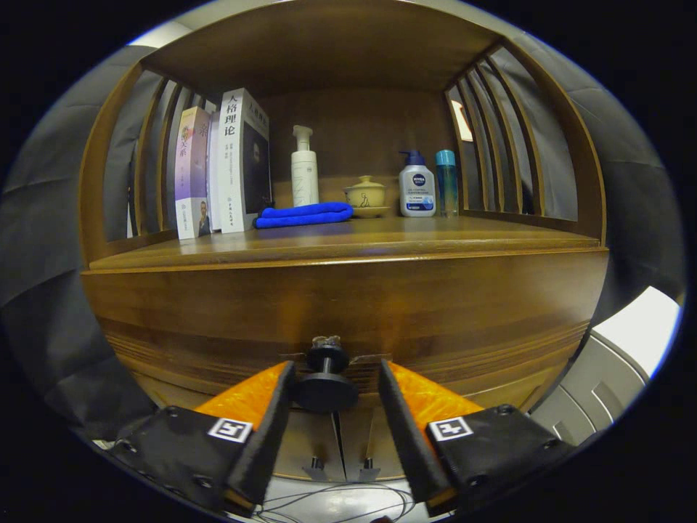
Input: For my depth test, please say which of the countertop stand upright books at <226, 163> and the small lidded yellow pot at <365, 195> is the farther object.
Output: The small lidded yellow pot.
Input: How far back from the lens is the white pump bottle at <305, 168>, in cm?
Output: ~35.2 cm.
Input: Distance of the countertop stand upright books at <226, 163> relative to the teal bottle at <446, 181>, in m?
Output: ~0.355 m.
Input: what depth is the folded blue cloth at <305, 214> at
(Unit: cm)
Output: ~31.7 cm.
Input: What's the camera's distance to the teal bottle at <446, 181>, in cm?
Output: ~37.6 cm.
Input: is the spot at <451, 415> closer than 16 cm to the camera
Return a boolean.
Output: True
